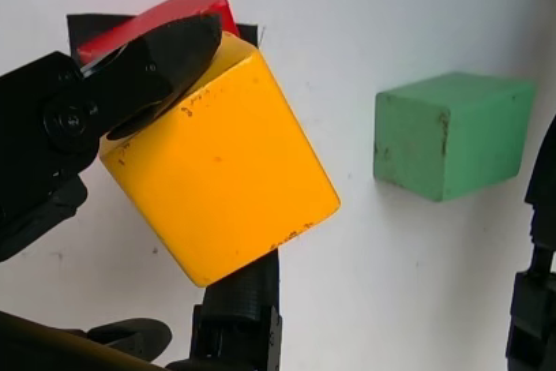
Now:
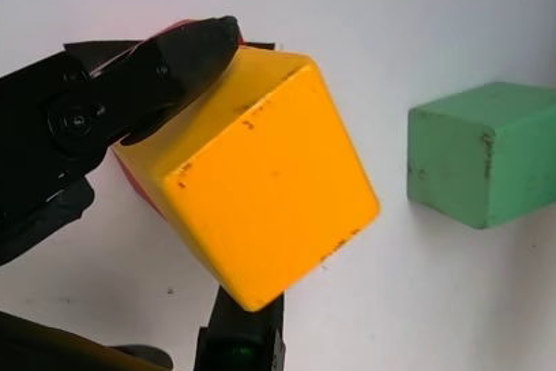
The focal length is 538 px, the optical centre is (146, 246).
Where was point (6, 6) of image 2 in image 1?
out of view
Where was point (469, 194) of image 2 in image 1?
[428, 170]
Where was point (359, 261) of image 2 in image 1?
[328, 233]
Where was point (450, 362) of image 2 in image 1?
[409, 333]
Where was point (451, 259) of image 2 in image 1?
[412, 236]
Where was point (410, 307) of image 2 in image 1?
[374, 279]
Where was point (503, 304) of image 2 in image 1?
[457, 280]
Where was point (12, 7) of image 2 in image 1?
out of view
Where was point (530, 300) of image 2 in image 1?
[482, 278]
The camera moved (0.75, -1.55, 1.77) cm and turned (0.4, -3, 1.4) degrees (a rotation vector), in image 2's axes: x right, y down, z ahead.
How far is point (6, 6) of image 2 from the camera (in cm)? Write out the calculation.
In image 1: out of view, so can't triangulate
Depth ≈ 18.1 cm
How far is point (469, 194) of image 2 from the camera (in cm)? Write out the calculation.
In image 1: (428, 170)
Lens distortion: small
With the camera's turn undone = (428, 170) rotated by (-0.4, 3, -1.4) degrees = (463, 164)
Disparity in y = 164 - 194 = -30 px
Pixels from centre = 164 - 246 = -82 px
Depth = (focal length · move down - pixels from centre · move ahead) / disparity = (538 · (-1.55) - (-82) · 1.77) / (-30) = (-833.9 - (-145.14)) / (-30) = -688.76 / (-30) = 23.0 cm
